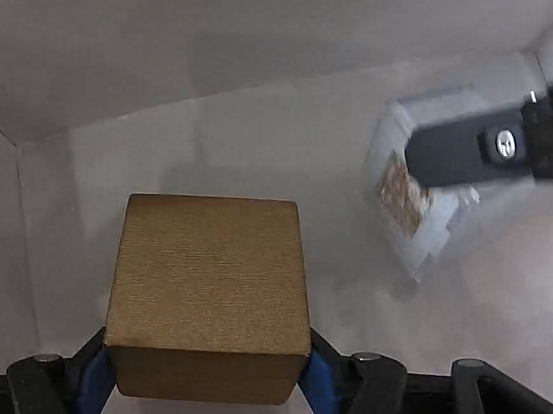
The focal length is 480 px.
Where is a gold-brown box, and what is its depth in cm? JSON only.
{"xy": [206, 290], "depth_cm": 12.8}
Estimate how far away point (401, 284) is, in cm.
18.9
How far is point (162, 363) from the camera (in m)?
0.123
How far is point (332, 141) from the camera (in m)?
0.205
